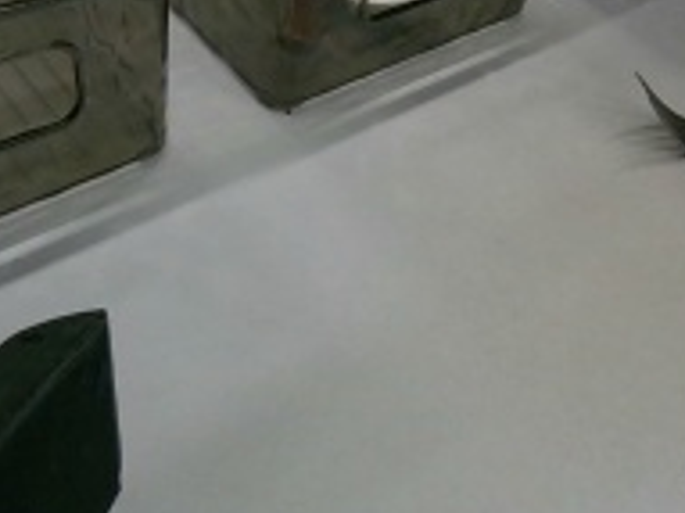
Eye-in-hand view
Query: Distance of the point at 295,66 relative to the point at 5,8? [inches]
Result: About 4.5in
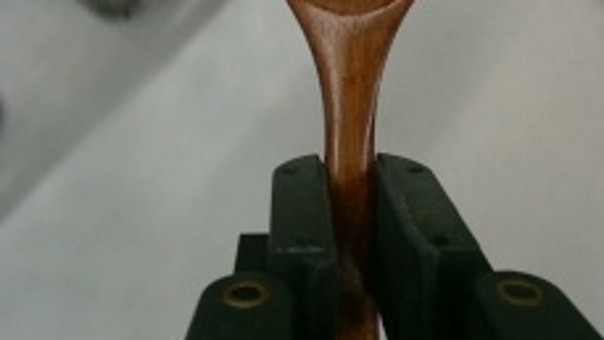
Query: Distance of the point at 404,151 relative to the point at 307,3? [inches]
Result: About 4.4in
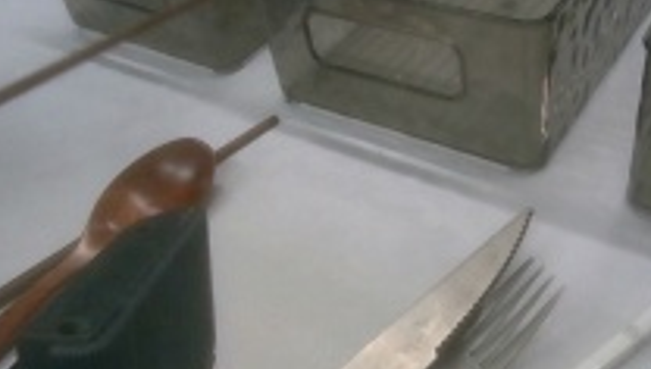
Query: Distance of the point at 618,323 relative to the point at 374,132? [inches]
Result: About 5.9in
